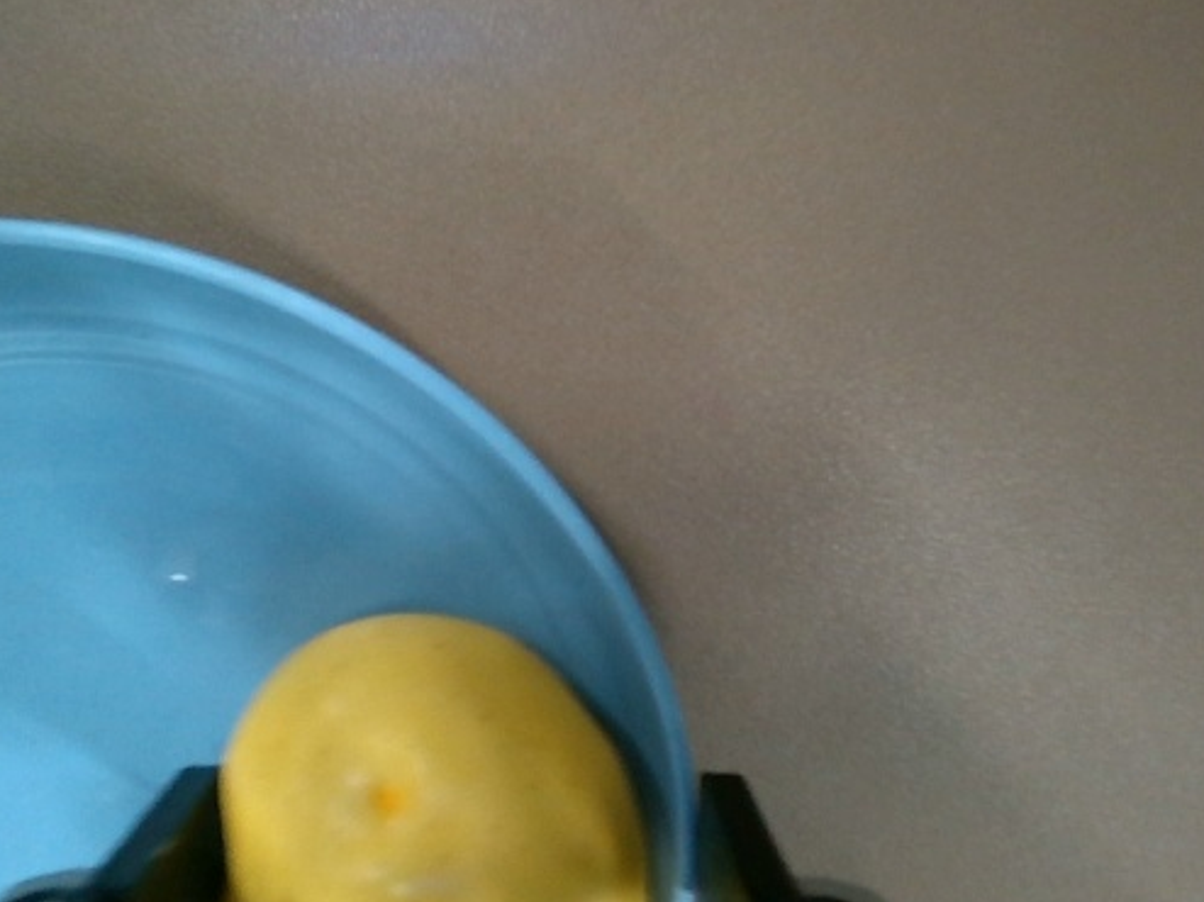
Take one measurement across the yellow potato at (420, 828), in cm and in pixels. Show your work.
Physical size ≈ 5.9 cm
Edge pixels: (225, 828), (642, 828)
Size in pixels = 642 − 225 = 417 px
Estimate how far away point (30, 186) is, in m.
0.146
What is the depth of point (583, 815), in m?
0.128
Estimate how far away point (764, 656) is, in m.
0.170
